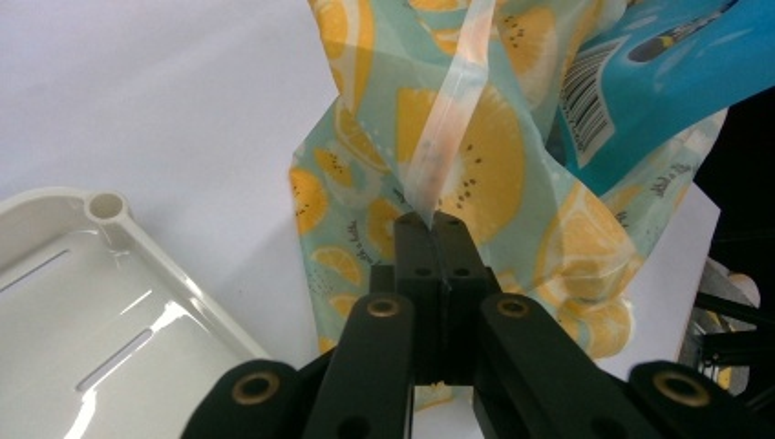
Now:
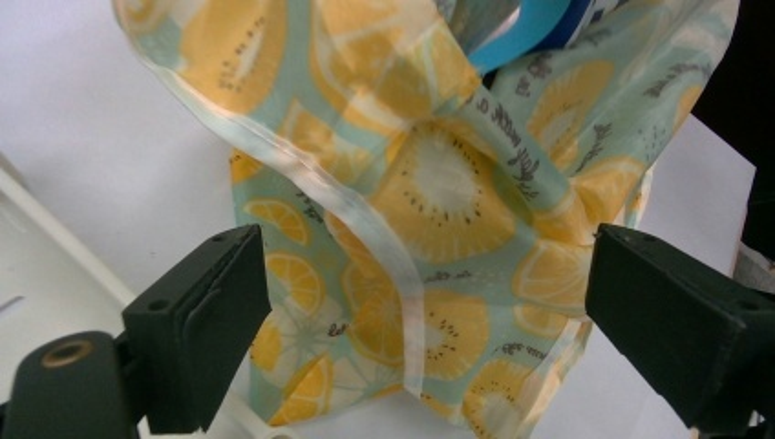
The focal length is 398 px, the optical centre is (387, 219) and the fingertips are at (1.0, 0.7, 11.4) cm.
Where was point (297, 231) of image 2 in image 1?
[352, 273]
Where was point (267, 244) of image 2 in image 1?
[332, 288]
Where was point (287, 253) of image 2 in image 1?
[348, 292]
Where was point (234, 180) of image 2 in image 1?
[301, 232]
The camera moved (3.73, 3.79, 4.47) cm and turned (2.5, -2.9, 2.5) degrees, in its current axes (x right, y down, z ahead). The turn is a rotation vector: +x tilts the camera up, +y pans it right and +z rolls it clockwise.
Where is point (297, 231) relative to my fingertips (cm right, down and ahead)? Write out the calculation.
In image 1: (352, 273)
Lens distortion: small
Corrected for the turn = (352, 273) rotated by (-2.5, 2.9, -2.5) degrees = (375, 292)
Disparity in x = 375 - 297 = 78 px
Pixels from centre = 375 - 387 = -12 px
Depth = (focal length * move right - pixels from centre * move ahead) / disparity = (398 * 3.73 - (-12) * 4.47) / 78 = (1484.54 - (-53.64)) / 78 = 1538.18 / 78 = 19.7 cm
Right of the camera = (x - centre x) * depth / focal length = (297 - 387) * 19.7 / 398 = -4.5 cm
Down from the camera = (y - centre y) * depth / focal length = (231 - 219) * 19.7 / 398 = 0.6 cm
From the fingertips = (right, down, depth) - fingertips = (-4.5, 0.6, 19.7) - (1.0, 0.7, 11.4) = (-5.5, -0.1, 8.3) cm
Would closing now pinch that exact spot? no
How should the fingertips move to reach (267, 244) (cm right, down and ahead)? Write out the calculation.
In image 1: (332, 288)
Lens distortion: small
Corrected for the turn = (332, 288) rotated by (-2.5, 2.9, -2.5) degrees = (355, 308)
Disparity in x = 355 - 267 = 88 px
Pixels from centre = 355 - 387 = -32 px
Depth = (focal length * move right - pixels from centre * move ahead) / disparity = (398 * 3.73 - (-32) * 4.47) / 88 = (1484.54 - (-143.04)) / 88 = 1627.58 / 88 = 18.5 cm
Right of the camera = (x - centre x) * depth / focal length = (267 - 387) * 18.5 / 398 = -5.6 cm
Down from the camera = (y - centre y) * depth / focal length = (244 - 219) * 18.5 / 398 = 1.2 cm
From the fingertips = (right, down, depth) - fingertips = (-5.6, 1.2, 18.5) - (1.0, 0.7, 11.4) = (-6.6, 0.5, 7.1) cm
Would closing now pinch that exact spot? no
